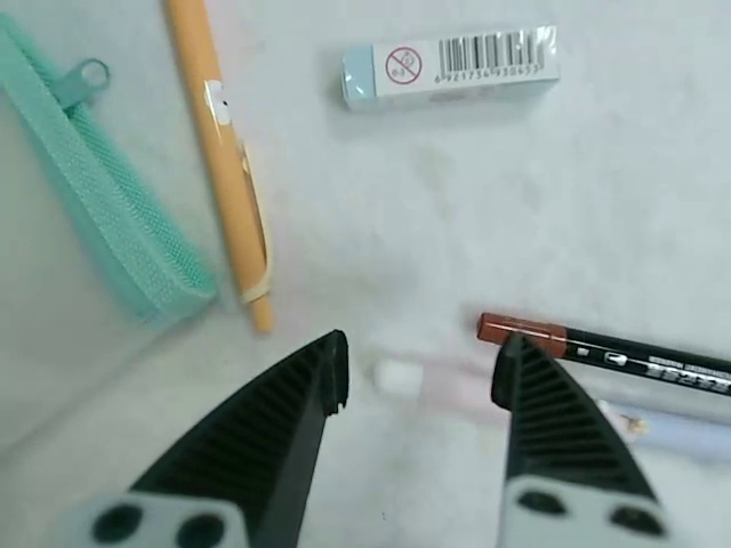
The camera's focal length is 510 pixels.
Measured from the camera, point column 171, row 160 is 166 millimetres away.
The 3D distance between point column 200, row 210 and point column 655, row 344 comes to 149 millimetres.
The camera sees point column 655, row 344 at a depth of 159 millimetres.
